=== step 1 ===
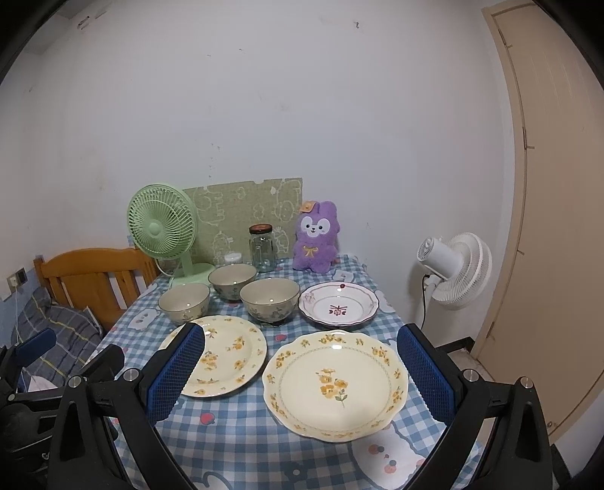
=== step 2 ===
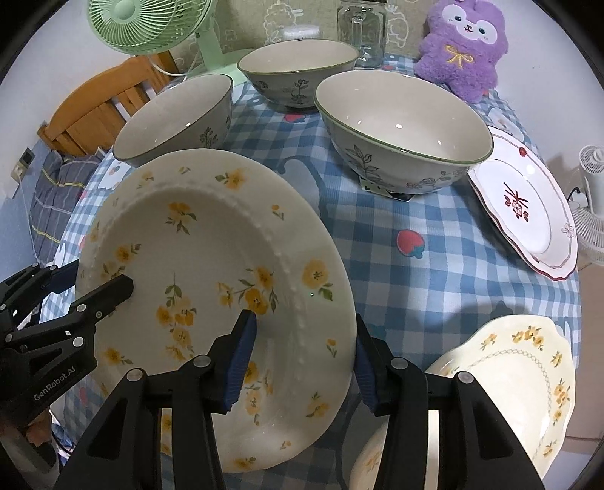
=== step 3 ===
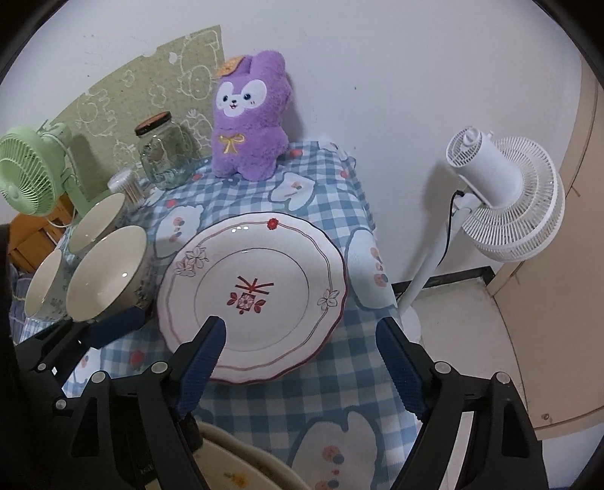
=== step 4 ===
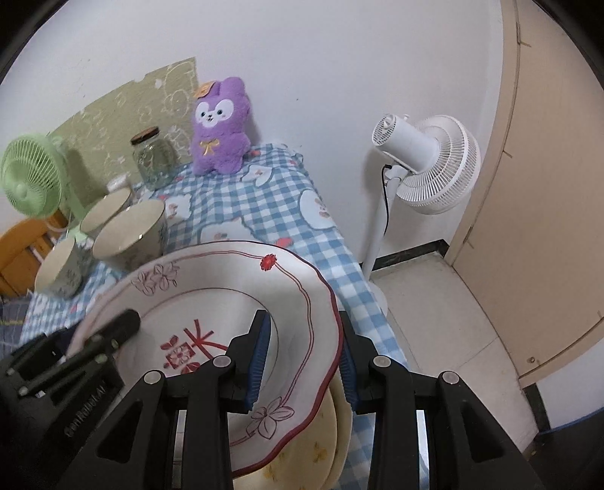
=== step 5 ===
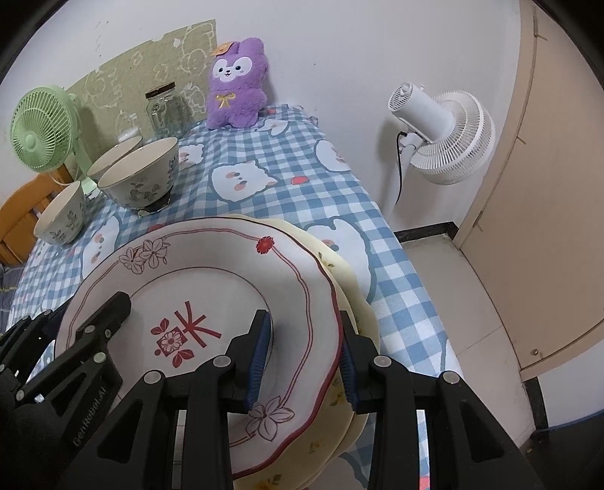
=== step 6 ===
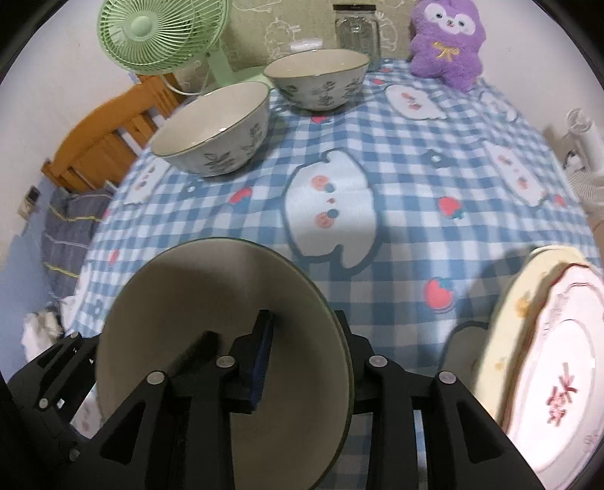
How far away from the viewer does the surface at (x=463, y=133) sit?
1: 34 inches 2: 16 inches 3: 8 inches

3: 8 inches

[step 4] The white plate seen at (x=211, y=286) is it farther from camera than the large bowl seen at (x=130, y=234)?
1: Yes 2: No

2: No

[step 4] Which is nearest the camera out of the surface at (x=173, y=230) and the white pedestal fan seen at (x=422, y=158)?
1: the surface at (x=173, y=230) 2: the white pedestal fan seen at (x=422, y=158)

1: the surface at (x=173, y=230)

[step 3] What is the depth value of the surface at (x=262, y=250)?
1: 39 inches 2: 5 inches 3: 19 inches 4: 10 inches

4: 10 inches

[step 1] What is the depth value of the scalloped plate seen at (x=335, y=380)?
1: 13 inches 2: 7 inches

1: 13 inches

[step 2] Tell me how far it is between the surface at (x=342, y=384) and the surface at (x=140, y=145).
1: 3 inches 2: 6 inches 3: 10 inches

3: 10 inches

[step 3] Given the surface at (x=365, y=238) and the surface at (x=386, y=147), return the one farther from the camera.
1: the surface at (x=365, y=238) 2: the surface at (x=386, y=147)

2: the surface at (x=386, y=147)

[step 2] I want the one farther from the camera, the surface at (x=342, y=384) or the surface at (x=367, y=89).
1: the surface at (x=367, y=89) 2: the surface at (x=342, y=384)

1: the surface at (x=367, y=89)

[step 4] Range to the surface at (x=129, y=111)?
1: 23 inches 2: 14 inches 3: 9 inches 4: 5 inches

2: 14 inches

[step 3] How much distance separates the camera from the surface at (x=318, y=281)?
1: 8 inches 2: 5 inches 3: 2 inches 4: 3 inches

1: 8 inches

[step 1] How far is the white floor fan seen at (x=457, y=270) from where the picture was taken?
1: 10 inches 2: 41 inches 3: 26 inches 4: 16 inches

3: 26 inches

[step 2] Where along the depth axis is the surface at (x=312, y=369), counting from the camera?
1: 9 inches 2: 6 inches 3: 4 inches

3: 4 inches

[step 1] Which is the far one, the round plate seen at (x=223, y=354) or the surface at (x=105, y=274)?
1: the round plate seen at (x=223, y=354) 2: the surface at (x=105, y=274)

2: the surface at (x=105, y=274)

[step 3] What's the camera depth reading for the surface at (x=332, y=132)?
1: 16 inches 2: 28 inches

1: 16 inches

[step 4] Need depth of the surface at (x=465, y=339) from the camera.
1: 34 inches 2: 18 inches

1: 34 inches

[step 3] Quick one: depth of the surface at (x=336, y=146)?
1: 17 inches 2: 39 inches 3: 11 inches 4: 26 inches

1: 17 inches

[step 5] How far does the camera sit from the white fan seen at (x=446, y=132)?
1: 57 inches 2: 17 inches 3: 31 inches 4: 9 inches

2: 17 inches

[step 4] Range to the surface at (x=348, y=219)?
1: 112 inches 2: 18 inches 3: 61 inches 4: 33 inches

4: 33 inches

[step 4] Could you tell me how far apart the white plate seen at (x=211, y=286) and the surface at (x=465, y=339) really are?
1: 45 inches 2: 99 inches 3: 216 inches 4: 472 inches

1: 45 inches

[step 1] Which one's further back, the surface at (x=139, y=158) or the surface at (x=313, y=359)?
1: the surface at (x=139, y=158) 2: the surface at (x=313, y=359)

1: the surface at (x=139, y=158)

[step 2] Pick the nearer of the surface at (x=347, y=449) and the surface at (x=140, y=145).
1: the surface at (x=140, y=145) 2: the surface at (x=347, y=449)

2: the surface at (x=347, y=449)

